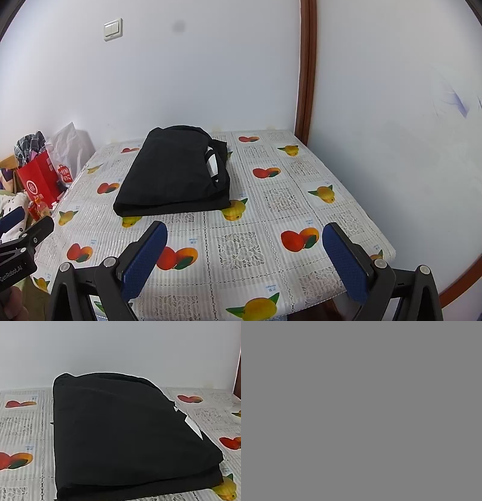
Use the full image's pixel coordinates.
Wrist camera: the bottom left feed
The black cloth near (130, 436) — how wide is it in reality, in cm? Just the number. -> 27.4
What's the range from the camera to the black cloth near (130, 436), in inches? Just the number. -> 16.9
